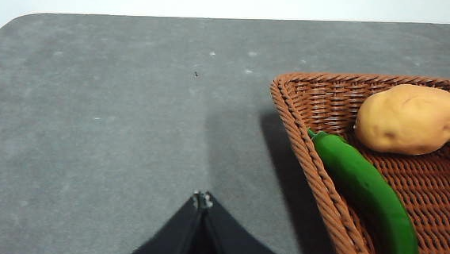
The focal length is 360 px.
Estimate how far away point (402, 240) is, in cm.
23.1
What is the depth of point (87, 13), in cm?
72.8
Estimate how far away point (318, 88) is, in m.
0.370
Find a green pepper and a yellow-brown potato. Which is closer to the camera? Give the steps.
Green pepper: pixel (367, 194), depth ≈ 26.2 cm
Yellow-brown potato: pixel (404, 119), depth ≈ 30.9 cm
Depths: 26.2 < 30.9
Answer: green pepper
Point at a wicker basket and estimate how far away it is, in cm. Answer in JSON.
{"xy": [299, 119], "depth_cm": 29.1}
